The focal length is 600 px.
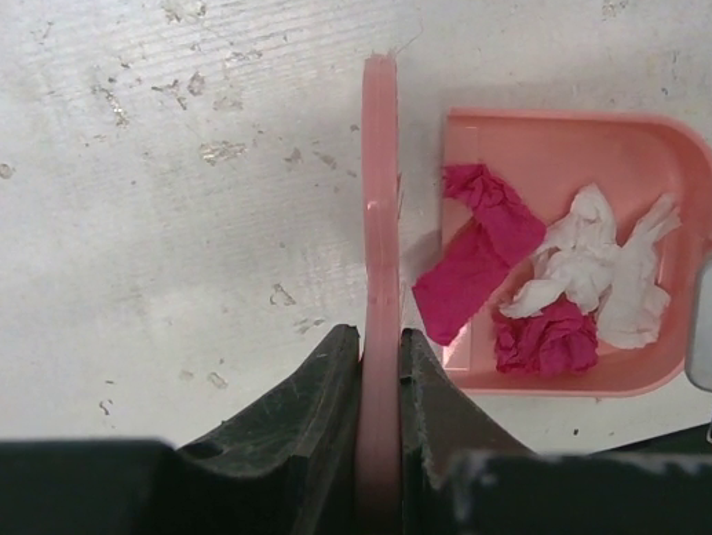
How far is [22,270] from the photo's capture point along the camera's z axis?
30.8cm

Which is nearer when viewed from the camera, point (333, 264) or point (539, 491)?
point (539, 491)

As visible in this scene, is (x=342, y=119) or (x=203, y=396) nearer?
(x=342, y=119)

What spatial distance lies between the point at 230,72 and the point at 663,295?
24.2 cm

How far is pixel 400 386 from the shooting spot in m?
0.102

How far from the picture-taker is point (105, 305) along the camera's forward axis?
1.035ft

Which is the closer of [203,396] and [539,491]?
[539,491]

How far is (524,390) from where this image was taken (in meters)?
0.303

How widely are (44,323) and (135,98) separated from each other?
0.410 feet

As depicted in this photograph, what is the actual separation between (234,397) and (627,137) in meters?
0.248

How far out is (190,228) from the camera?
30.5 cm

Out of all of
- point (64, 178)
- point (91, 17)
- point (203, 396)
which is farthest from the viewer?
point (203, 396)

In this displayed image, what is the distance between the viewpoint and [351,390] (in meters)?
0.101

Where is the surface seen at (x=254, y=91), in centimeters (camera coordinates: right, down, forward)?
(-4.8, -8.3, 28.8)

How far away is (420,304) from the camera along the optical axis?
290 millimetres

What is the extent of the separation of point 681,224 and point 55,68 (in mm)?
309

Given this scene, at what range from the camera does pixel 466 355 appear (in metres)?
0.312

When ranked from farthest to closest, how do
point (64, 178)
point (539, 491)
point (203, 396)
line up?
point (203, 396), point (64, 178), point (539, 491)

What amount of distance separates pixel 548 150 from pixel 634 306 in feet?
0.302

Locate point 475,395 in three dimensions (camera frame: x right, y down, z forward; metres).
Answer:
(0.070, 0.074, 0.341)

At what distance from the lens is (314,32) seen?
281 millimetres

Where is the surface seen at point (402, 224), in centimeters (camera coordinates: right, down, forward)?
(2.5, -2.3, 31.0)

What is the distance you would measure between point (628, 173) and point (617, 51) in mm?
61
